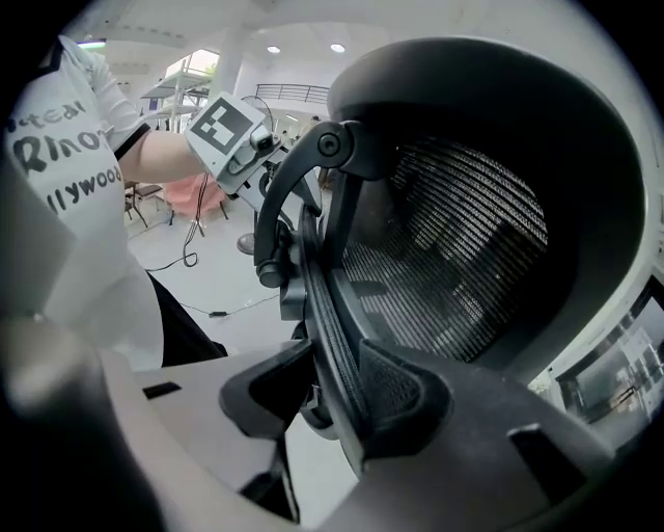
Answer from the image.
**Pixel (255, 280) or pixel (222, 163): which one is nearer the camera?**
I'd say pixel (222, 163).

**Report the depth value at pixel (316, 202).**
About 23.1 cm from the camera.

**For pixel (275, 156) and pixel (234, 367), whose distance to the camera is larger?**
Pixel (275, 156) is the more distant one.

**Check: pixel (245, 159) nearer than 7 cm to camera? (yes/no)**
no

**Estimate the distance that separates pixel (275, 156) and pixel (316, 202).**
Roughly 9.0 cm in a straight line.

